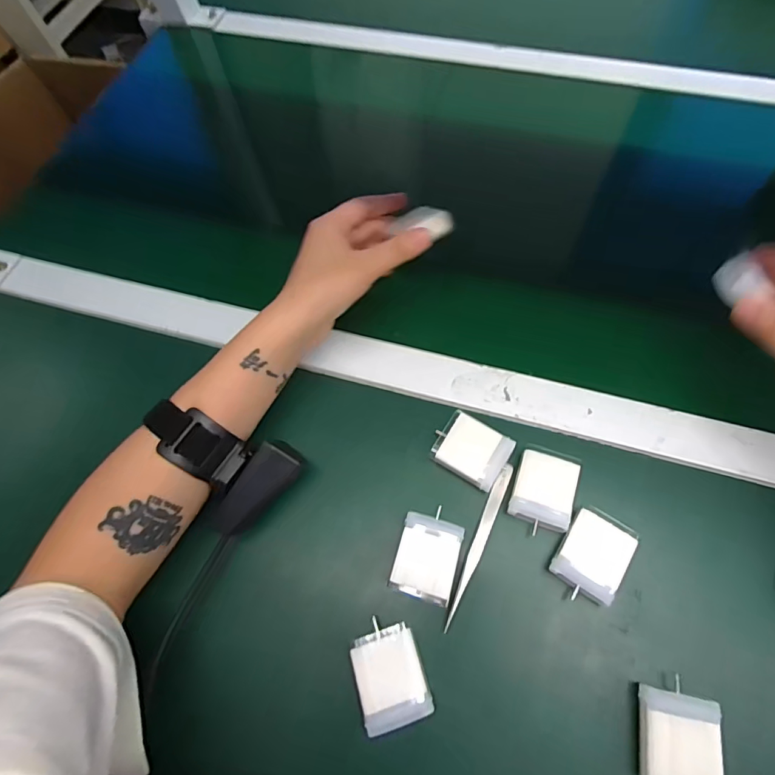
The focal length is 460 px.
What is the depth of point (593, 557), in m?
0.30
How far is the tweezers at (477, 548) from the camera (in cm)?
32.4
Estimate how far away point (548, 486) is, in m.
0.32
